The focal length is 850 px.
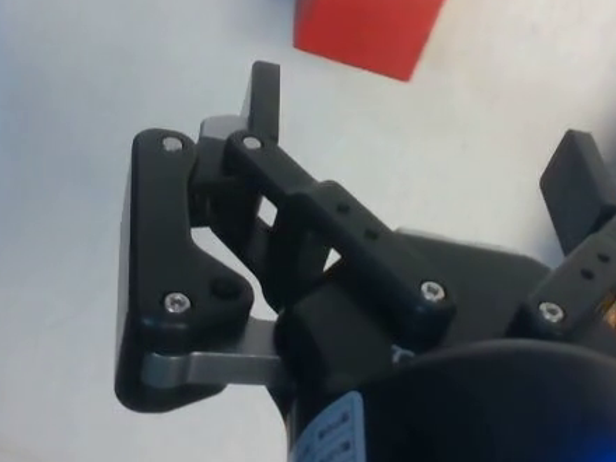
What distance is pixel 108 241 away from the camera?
44.9cm

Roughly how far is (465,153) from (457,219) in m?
0.04

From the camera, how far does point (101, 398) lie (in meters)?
0.52

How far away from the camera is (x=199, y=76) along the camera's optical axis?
1.285 feet

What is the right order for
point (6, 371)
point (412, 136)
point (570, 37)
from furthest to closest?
point (6, 371) → point (412, 136) → point (570, 37)

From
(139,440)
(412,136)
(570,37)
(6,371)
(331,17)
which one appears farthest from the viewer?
(139,440)

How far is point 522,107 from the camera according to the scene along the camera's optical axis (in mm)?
401

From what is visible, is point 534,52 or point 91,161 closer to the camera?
point 534,52

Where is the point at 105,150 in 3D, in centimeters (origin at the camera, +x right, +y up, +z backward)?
(-9.8, 3.9, -41.6)

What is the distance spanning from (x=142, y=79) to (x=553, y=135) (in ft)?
0.64

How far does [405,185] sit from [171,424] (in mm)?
226

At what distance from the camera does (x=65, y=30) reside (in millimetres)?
379

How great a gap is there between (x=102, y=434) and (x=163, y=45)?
27.3cm

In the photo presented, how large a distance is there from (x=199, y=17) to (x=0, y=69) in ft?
0.31

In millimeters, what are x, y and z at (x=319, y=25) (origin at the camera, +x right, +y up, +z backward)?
(4, 77, -321)

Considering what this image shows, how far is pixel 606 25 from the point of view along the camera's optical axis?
1.233 ft

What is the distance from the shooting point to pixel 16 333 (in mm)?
489

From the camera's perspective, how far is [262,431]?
21.24 inches

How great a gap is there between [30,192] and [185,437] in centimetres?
19.8

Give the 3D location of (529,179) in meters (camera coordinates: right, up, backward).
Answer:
(0.111, 0.025, -0.425)

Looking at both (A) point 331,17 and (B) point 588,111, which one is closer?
(A) point 331,17

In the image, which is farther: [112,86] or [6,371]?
[6,371]

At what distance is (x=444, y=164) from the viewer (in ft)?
1.38
